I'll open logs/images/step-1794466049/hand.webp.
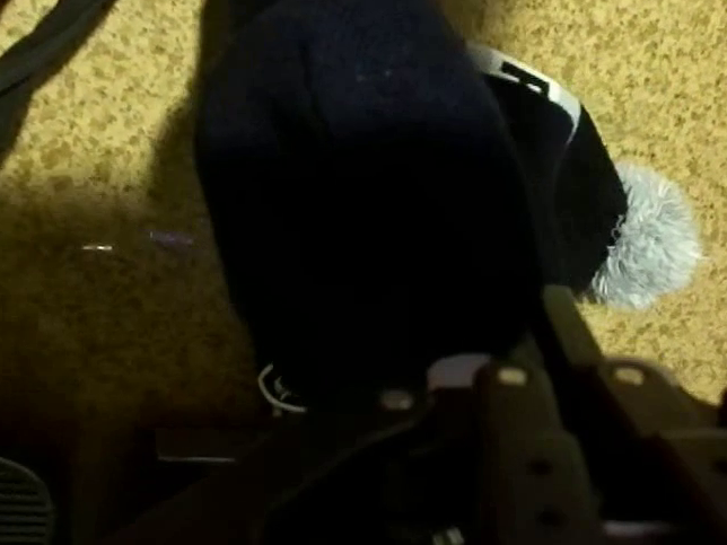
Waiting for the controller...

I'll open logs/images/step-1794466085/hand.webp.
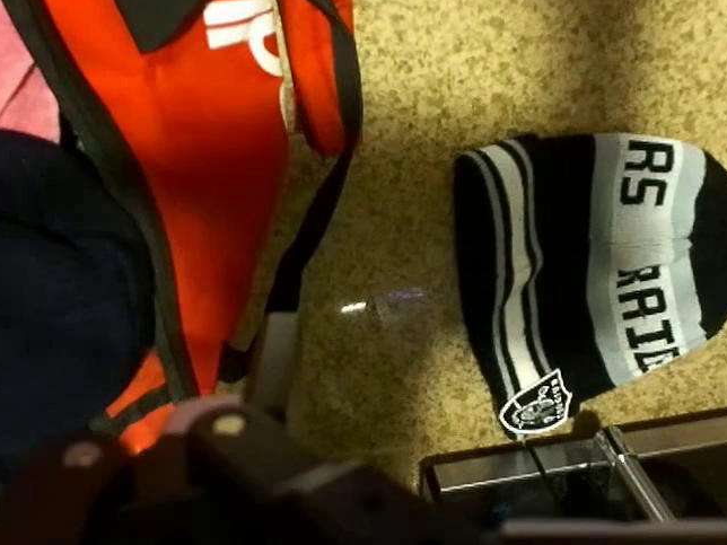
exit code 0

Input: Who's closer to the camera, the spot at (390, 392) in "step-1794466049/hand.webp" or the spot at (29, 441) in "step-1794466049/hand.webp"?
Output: spot at (390, 392) in "step-1794466049/hand.webp"
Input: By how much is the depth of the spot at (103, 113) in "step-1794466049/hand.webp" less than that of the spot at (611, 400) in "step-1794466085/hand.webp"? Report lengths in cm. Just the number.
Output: 22.7
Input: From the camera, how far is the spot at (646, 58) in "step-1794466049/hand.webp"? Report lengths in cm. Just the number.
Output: 45.3
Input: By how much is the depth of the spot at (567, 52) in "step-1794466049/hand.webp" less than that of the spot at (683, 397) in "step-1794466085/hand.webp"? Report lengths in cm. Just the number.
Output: 18.2
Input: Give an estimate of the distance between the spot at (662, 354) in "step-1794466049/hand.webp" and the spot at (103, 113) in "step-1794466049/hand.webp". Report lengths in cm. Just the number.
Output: 38.9
